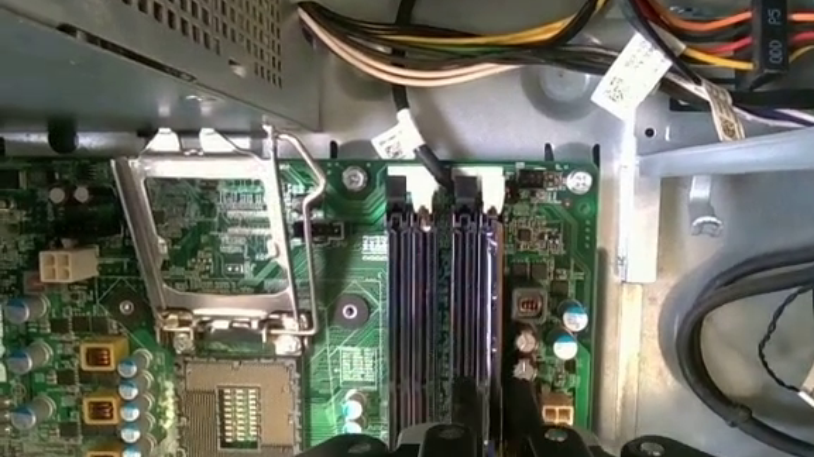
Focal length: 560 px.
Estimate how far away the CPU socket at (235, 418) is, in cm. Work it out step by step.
Physical size ≈ 3.9 cm
Edges: (181, 418), (296, 418)
Size in pixels = 296 - 181 = 115 px
Depth = focal length · physical size / size in pixels = 560 · 3.9 / 115 = 19.0 cm
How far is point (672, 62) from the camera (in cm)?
14.4
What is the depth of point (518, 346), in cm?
17.3
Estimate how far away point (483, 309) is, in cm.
16.6
